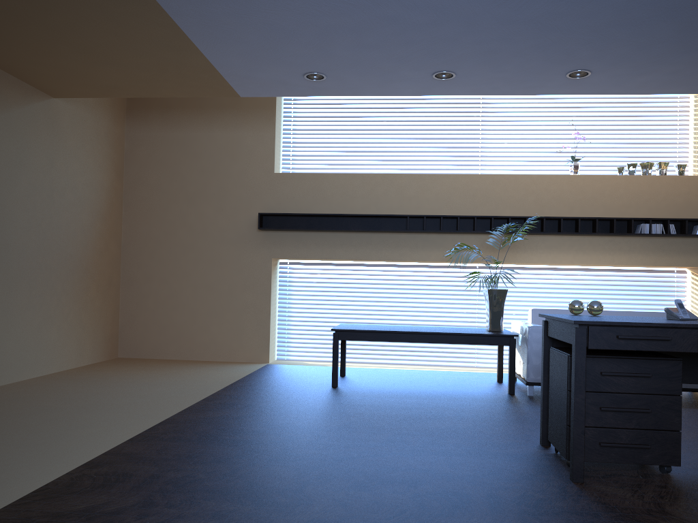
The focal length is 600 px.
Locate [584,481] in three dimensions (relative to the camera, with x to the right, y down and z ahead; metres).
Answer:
(1.30, 1.13, 3.33)

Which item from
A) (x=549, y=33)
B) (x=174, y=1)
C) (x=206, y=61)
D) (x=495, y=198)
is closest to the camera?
(x=174, y=1)

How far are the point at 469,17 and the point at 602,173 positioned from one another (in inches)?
173

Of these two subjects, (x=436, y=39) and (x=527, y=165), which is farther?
(x=527, y=165)

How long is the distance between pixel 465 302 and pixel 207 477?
215 inches

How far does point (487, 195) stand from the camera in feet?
25.5

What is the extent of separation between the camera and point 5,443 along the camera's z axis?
3.81 metres

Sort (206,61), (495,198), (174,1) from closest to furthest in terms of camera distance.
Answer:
(174,1)
(206,61)
(495,198)

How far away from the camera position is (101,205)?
25.2 ft

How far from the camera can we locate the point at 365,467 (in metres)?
3.50

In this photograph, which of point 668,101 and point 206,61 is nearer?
point 206,61

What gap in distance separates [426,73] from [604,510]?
4.05 m

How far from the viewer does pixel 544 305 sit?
26.3 feet

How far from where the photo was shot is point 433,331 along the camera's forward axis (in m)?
6.26

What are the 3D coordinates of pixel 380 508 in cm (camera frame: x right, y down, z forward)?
(15, 109, 286)

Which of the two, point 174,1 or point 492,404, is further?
point 492,404

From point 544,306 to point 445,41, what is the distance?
4.31 meters

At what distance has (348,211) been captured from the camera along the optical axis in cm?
795

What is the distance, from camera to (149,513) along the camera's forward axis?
2.72 m

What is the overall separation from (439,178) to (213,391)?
400 centimetres

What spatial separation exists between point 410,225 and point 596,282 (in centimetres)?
260

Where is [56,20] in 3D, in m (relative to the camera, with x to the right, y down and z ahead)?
(-2.24, -1.97, 4.63)

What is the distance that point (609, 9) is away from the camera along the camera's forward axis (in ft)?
13.9
